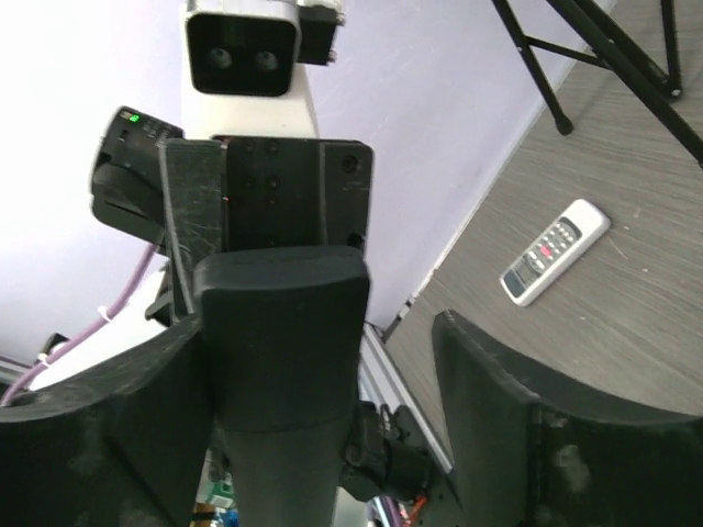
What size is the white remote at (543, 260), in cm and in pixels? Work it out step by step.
True span ~ 13.3 cm
Edges: (508, 294), (598, 209)
Span in the image = sqrt((598 - 508)**2 + (294 - 209)**2) = 124 px
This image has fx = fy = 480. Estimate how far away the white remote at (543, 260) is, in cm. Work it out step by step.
Depth = focal length * true span / span in the image = 480 * 13.3 / 124 = 51.5 cm
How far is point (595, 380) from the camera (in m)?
0.440
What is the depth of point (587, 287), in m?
0.489
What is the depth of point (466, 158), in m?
0.766
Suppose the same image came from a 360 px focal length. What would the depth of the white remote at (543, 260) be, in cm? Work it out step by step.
Depth = focal length * true span / span in the image = 360 * 13.3 / 124 = 38.6 cm
